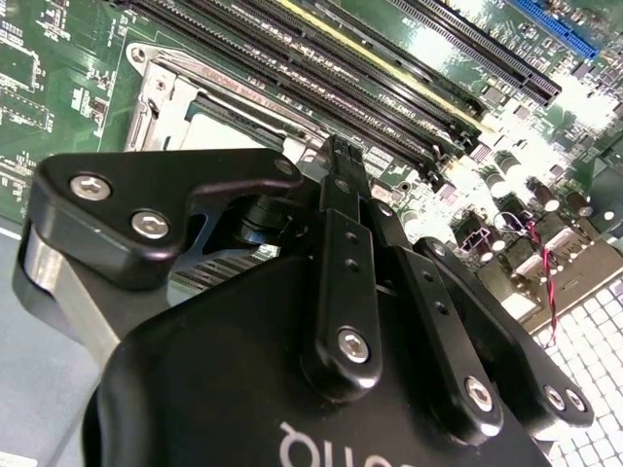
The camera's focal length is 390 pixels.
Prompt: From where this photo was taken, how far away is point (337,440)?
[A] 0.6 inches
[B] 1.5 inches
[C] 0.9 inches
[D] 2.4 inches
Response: D

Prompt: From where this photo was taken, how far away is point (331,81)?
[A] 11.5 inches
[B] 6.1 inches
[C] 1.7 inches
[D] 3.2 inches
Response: B

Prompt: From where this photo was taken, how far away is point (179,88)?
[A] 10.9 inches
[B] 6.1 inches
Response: B

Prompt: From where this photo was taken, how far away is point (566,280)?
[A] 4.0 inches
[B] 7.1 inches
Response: B

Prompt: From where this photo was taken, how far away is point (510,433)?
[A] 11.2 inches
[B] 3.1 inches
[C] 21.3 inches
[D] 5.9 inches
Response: B

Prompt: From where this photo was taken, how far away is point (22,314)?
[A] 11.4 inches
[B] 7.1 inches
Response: B

